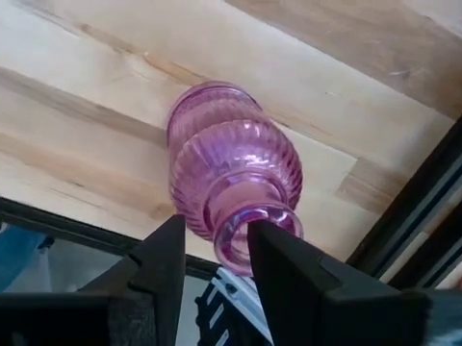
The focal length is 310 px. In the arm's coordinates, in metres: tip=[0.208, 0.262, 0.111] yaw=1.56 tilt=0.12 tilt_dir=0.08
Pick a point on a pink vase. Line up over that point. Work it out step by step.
Pink vase: pixel (235, 173)
Spot straight below the gripper: (222, 224)
Offset right in the image ~ 0.006 m
Offset up in the image ~ 0.008 m
Image right, in the arm's axes = (cos(yaw), sin(yaw)) = (cos(1.56), sin(1.56)) = (0.011, 1.000)
Image up, in the arm's axes = (-sin(yaw), cos(yaw)) = (-1.000, 0.011)
Move = offset right * image right + offset up * image up = 0.006 * (0.011, 1.000) + 0.008 * (-1.000, 0.011) = (-0.008, 0.006) m
New position = tip + move = (0.208, 0.262) + (-0.008, 0.006) = (0.200, 0.268) m
Length of the move = sqrt((-0.008)**2 + 0.006**2) = 0.010 m
Lined up before moving (within 0.02 m)? 0.010 < 0.02, so yes
